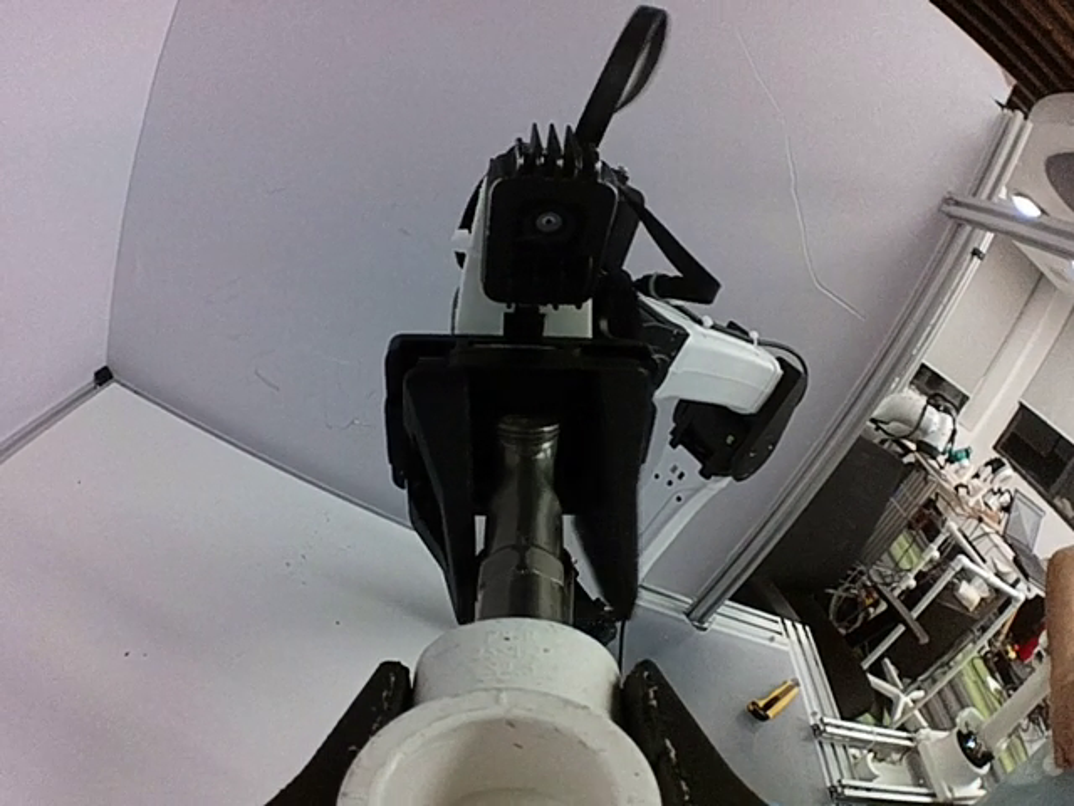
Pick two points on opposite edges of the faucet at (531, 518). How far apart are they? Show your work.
True span: about 1.8 cm
Edge pixels: (487, 517), (562, 520)
Span in pixels = sqrt((562 - 487)^2 + (520 - 517)^2) = 75 px
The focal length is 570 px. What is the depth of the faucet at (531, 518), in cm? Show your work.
Distance = focal length * true span / span in pixels = 570 * 1.8 / 75 = 13.7 cm
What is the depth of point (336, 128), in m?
0.610
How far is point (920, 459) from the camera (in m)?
2.267
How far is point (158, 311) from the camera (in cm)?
72.5
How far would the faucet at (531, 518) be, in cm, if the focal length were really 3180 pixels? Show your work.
Distance = focal length * true span / span in pixels = 3180 * 1.8 / 75 = 76.3 cm
